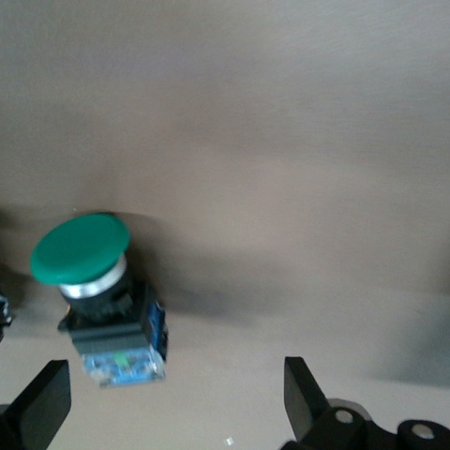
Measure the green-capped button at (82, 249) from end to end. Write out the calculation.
Actual size ≈ 3.8 cm
Edges: (31, 267), (128, 234)
Apparent size = √((128 − 31)² + (267 − 234)²) = 102 px
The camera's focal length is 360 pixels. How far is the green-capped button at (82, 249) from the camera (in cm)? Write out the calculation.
Depth = focal length × actual size / apparent size = 360 × 3.8 / 102 = 13.4 cm
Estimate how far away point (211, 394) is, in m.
0.222
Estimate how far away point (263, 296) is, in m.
0.179
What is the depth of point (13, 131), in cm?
13.5
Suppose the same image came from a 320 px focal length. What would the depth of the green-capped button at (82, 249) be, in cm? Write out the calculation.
Depth = focal length × actual size / apparent size = 320 × 3.8 / 102 = 11.9 cm
